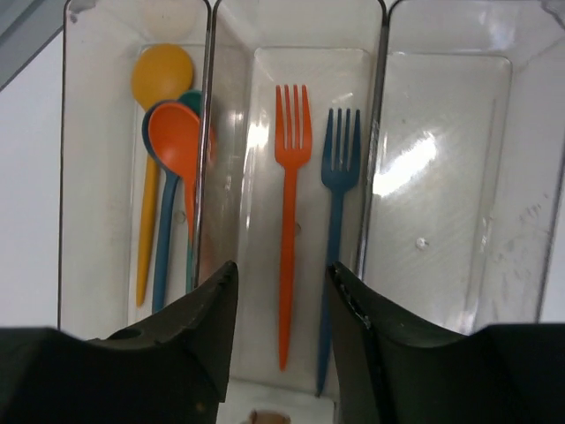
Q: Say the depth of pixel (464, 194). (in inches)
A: That's 8.1 in.
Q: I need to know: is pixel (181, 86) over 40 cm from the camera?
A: No
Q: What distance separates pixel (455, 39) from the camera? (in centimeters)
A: It's roughly 20.0 cm from the lens.
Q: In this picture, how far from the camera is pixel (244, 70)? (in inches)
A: I'd estimate 8.6 in.
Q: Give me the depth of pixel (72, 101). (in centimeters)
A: Close to 22.6 cm.
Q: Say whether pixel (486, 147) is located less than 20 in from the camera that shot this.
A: Yes
